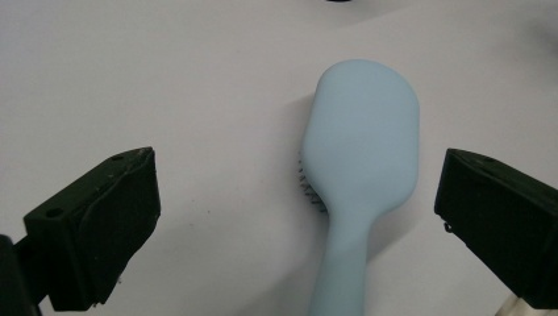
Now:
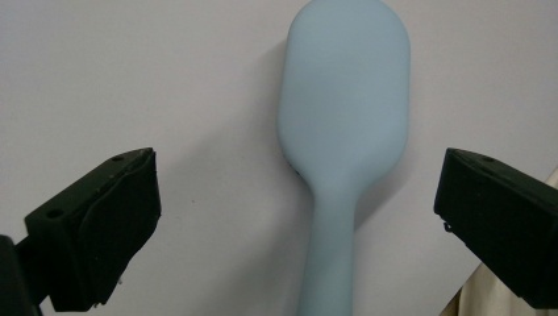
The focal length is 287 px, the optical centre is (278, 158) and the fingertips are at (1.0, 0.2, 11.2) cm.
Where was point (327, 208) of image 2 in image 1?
[342, 225]
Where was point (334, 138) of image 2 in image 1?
[353, 165]
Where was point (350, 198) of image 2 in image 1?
[365, 219]
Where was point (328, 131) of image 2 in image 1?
[348, 158]
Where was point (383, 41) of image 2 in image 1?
[397, 98]
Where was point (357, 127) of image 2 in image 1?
[373, 158]
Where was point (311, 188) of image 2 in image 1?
[328, 208]
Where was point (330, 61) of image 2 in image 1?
[353, 106]
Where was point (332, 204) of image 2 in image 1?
[347, 222]
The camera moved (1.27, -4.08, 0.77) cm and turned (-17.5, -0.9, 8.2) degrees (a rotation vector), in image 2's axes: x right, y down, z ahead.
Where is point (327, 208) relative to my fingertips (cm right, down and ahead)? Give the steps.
In image 1: (342, 225)
Lens distortion: small
Corrected for the turn = (342, 225) rotated by (17.5, 0.9, -8.2) degrees = (348, 127)
Parallax in y = 127 − 208 = -81 px
Pixels from centre = 127 − 158 = -31 px
Depth = (focal length × move down − pixels from centre × move ahead) / parallax = (287 × (-4.08) − (-31) × 0.77) / (-81) = (-1170.96 − (-23.87)) / (-81) = -1147.09 / (-81) = 14.2 cm
Right of the camera = (x − centre x) × depth / focal length = (327 − 278) × 14.2 / 287 = 2.4 cm
Down from the camera = (y − centre y) × depth / focal length = (208 − 158) × 14.2 / 287 = 2.5 cm
From the fingertips = (right, down, depth) − fingertips = (2.4, 2.5, 14.2) − (1.0, 0.2, 11.2) = (1.4, 2.3, 3.0) cm
Between the fingers? no
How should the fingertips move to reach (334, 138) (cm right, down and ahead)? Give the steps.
In image 1: (353, 165)
Lens distortion: small
Corrected for the turn = (353, 165) rotated by (17.5, 0.9, -8.2) degrees = (355, 63)
Parallax in y = 63 − 138 = -75 px
Pixels from centre = 63 − 158 = -95 px
Depth = (focal length × move down − pixels from centre × move ahead) / parallax = (287 × (-4.08) − (-95) × 0.77) / (-75) = (-1170.96 − (-73.15)) / (-75) = -1097.81 / (-75) = 14.6 cm
Right of the camera = (x − centre x) × depth / focal length = (334 − 278) × 14.6 / 287 = 2.8 cm
Down from the camera = (y − centre y) × depth / focal length = (138 − 158) × 14.6 / 287 = -1.0 cm
From the fingertips = (right, down, depth) − fingertips = (2.8, -1.0, 14.6) − (1.0, 0.2, 11.2) = (1.8, -1.2, 3.4) cm
Between the fingers? no
